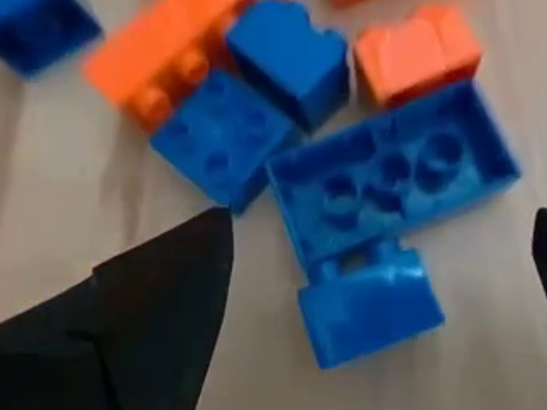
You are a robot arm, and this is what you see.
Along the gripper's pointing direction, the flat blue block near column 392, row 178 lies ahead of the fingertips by 4.2 cm.
